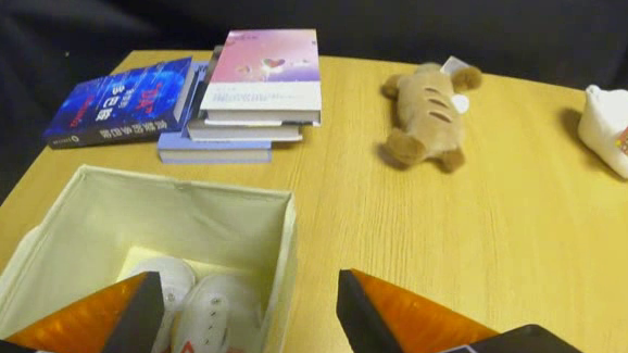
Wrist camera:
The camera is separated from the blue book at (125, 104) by 50 cm.
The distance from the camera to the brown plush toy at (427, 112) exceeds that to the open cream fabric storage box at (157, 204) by 20 cm.
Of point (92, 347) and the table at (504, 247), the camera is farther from the table at (504, 247).
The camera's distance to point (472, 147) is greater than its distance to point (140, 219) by 22 cm.
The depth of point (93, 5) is 62 cm.
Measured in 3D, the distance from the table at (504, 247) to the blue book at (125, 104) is 60 cm.
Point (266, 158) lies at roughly 50 cm from the camera.
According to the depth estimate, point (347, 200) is 46 cm from the camera.
